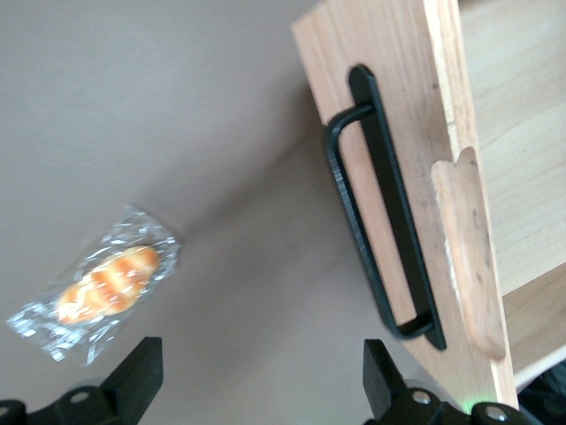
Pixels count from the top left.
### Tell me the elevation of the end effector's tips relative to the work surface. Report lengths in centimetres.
28.0 centimeters

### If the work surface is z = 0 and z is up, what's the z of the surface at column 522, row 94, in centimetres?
17.8 centimeters

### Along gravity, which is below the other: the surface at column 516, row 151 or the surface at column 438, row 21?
The surface at column 516, row 151

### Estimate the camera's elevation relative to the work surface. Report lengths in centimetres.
42.1 centimeters

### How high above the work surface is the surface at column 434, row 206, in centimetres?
26.7 centimeters

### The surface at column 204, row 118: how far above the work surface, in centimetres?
0.0 centimeters

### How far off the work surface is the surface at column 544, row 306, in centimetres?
21.4 centimeters

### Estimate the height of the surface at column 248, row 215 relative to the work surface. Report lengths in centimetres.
0.0 centimeters

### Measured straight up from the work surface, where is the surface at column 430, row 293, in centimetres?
24.8 centimeters

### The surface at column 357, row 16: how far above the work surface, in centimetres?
22.7 centimeters

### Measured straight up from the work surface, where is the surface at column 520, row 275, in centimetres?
17.9 centimeters

